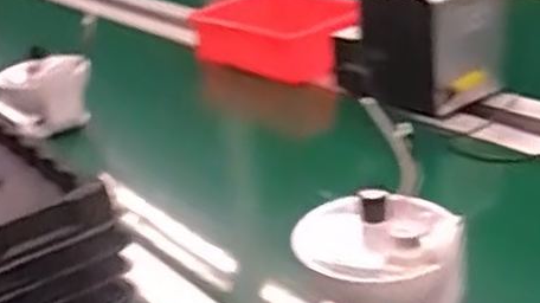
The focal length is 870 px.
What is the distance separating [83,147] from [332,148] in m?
0.38

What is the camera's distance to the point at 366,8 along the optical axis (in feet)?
3.58

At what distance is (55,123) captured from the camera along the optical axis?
3.735 feet

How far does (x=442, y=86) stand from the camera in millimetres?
1035

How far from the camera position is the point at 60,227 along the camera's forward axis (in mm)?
658

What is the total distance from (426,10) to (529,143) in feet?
0.62

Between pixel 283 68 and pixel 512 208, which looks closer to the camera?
pixel 512 208

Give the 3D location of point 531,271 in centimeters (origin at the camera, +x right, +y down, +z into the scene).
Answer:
(33.3, 15.4, 115.1)

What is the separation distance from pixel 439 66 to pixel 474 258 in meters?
0.28

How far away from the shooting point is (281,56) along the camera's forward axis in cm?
141.4

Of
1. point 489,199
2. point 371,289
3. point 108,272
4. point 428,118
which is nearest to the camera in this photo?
point 371,289

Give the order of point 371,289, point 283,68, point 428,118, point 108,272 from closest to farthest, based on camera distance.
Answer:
point 371,289 → point 108,272 → point 428,118 → point 283,68

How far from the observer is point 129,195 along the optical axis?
1276 millimetres

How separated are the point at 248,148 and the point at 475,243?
0.51 meters

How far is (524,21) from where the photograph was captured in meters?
1.38

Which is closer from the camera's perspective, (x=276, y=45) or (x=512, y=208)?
(x=512, y=208)

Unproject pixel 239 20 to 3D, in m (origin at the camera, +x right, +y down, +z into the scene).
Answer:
(-0.049, -0.211, 1.416)

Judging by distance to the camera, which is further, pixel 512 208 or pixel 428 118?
pixel 512 208

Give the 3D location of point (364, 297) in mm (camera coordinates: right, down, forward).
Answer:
(65, 102, 615)

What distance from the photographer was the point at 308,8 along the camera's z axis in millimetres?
1513

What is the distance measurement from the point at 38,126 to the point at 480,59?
1.906ft

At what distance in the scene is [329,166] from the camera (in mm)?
1366

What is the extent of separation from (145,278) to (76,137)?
20.46 inches
